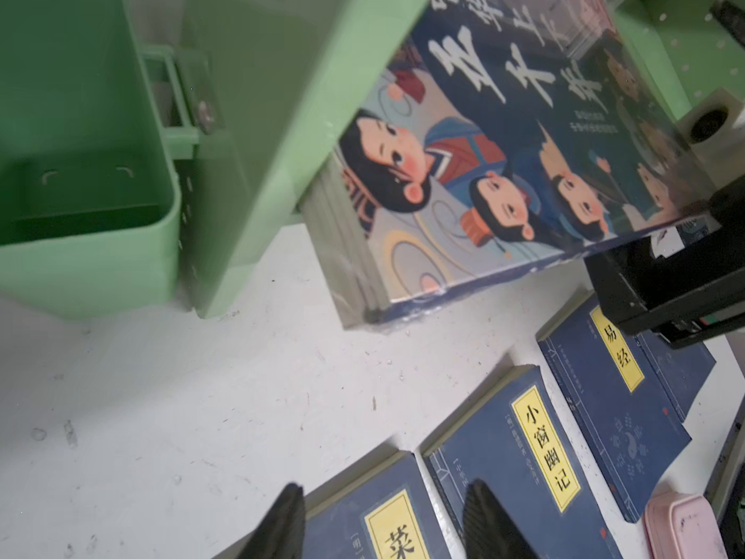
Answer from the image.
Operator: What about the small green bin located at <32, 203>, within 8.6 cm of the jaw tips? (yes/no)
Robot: No
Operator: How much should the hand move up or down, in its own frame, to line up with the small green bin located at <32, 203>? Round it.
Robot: Up: 5 cm
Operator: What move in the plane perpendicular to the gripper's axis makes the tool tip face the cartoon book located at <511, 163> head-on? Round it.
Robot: Right: 5 cm, up: 7 cm
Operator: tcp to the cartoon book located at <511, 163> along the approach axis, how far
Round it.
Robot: 7 cm
